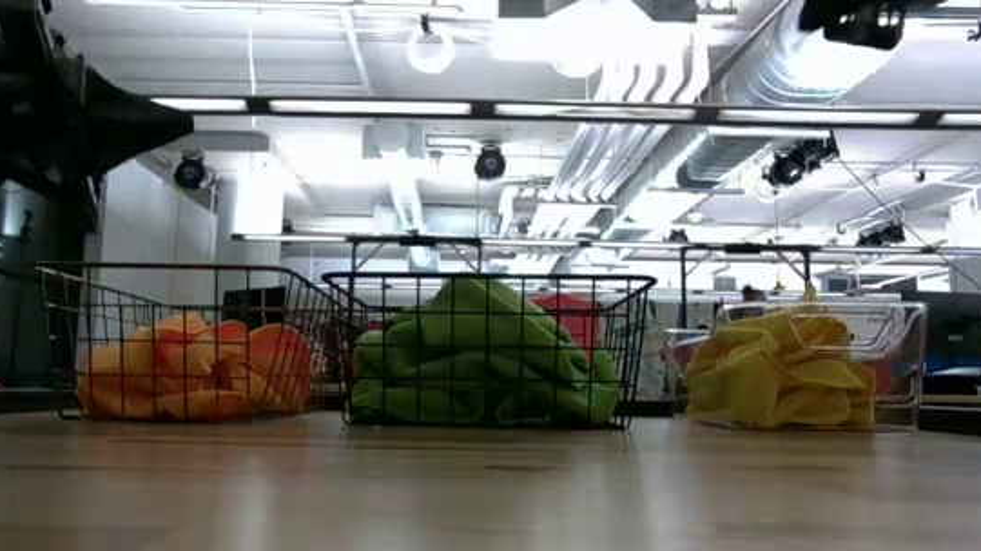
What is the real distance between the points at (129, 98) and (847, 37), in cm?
55.8
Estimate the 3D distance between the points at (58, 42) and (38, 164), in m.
0.10
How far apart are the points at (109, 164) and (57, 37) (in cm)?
10.7
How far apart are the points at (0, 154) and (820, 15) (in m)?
0.56
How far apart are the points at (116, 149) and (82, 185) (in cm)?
6.5
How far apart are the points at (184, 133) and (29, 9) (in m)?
0.12
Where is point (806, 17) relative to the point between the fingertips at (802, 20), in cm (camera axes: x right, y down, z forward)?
-0.1, 0.0, -0.5
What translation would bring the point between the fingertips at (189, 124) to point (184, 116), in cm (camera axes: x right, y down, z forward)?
-0.2, -0.4, -0.5
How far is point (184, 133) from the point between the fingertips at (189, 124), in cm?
0.9
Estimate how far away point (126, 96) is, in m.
0.42
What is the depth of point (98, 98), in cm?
41.3
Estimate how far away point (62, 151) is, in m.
0.41
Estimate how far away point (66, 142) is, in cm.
41.7
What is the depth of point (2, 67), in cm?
39.5
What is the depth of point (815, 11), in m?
0.40
